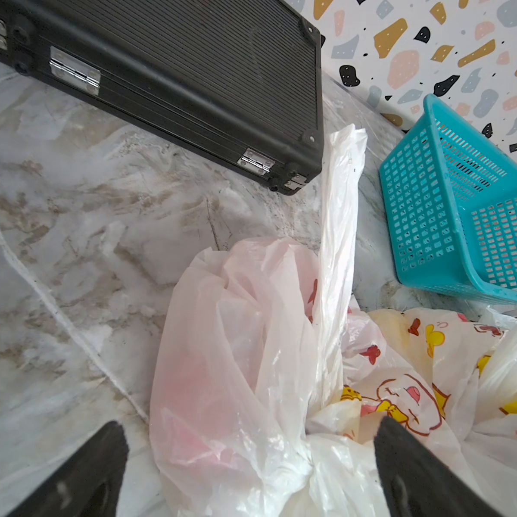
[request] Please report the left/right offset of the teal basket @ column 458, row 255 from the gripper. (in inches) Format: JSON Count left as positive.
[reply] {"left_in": -9.1}
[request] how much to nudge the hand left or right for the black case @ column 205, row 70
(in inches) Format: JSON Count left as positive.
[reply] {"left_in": 1.5}
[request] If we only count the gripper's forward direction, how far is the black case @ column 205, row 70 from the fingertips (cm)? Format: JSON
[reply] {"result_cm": 22.3}
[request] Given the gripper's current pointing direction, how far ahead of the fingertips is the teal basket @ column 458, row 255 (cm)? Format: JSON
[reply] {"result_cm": 23.2}
